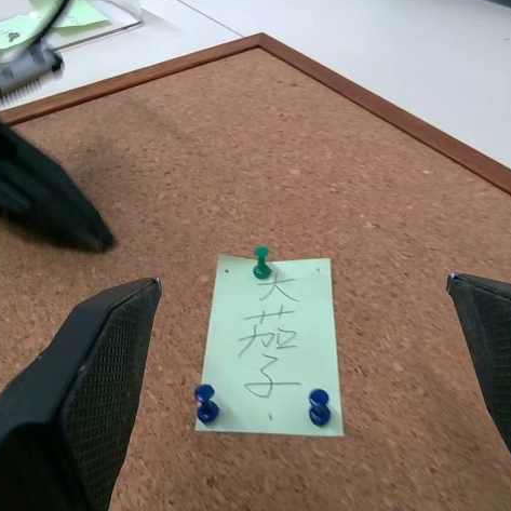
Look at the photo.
Set the gripper width for the green note near (271, 348): how wide is it?
Answer: roughly 4.9 centimetres
Find the depth of the green-headed pushpin.
Answer: roughly 18.3 centimetres
Could you estimate how far the green note near (271, 348) is from the camera?
Answer: roughly 16.1 centimetres
